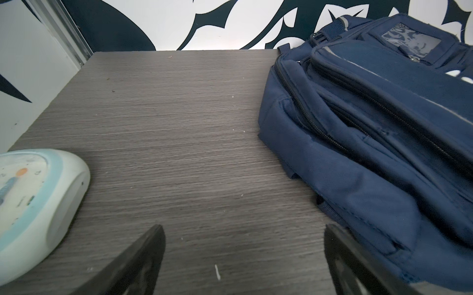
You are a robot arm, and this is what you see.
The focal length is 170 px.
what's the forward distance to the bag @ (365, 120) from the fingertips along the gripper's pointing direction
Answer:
85 millimeters from the fingertips.
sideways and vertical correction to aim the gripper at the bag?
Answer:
Move 118 millimeters right and 34 millimeters up to align with the bag.
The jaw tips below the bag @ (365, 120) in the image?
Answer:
Yes.
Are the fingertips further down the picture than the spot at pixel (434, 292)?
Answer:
No.
